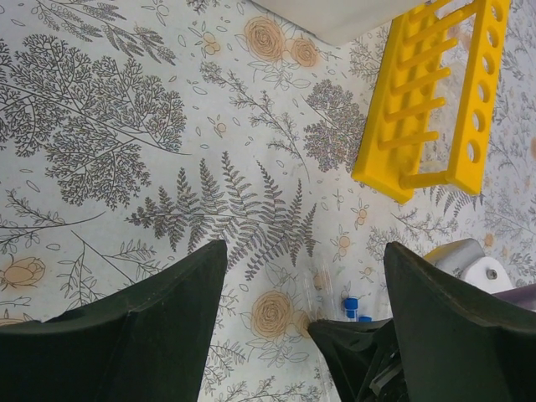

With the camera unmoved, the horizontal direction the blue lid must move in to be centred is left.
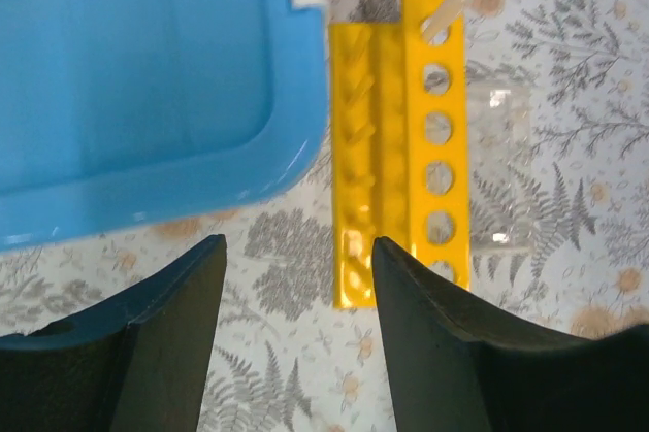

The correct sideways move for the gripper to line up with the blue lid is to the left.
